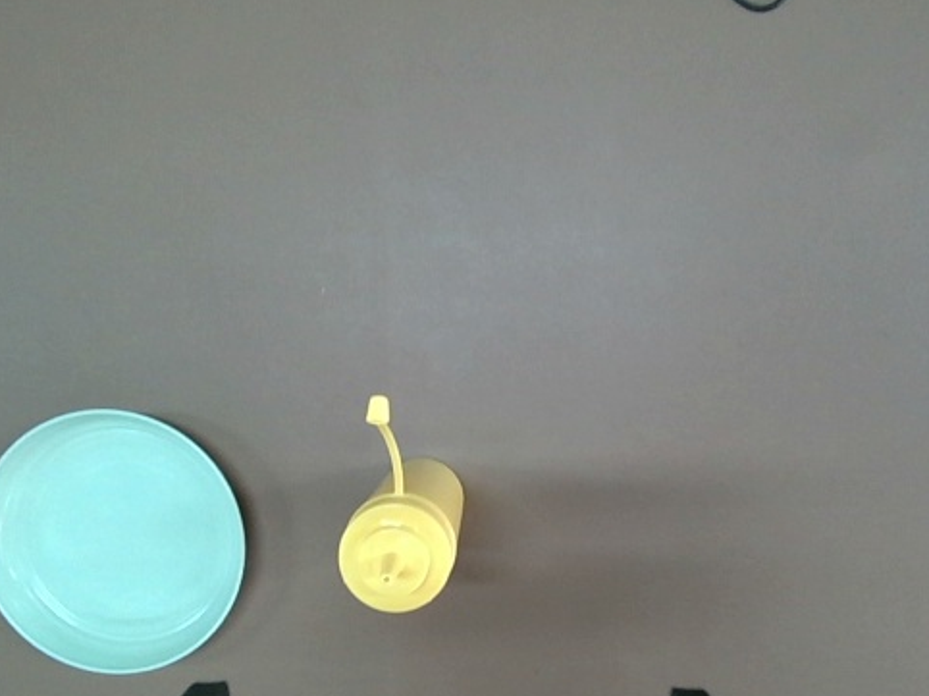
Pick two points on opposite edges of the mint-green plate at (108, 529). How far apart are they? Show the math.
Physical size ≈ 19.7 cm
Edges: (109, 409), (109, 671)
Size in pixels = 671 - 409 = 262 px
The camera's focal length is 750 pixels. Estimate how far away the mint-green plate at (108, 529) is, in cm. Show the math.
Depth = focal length * physical size / size in pixels = 750 * 19.7 / 262 = 56.4 cm
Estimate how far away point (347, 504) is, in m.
0.565
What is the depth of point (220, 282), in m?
0.548
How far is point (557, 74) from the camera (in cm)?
53.2
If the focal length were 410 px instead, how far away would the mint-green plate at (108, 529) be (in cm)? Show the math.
Depth = focal length * physical size / size in pixels = 410 * 19.7 / 262 = 30.8 cm
